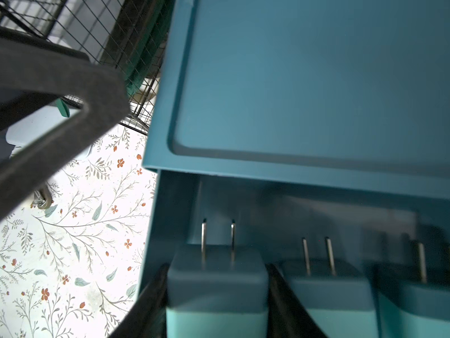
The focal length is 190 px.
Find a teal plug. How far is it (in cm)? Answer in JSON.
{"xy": [216, 286], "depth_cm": 7.2}
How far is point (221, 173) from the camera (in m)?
0.070
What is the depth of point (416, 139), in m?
0.062
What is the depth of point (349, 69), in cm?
7.1
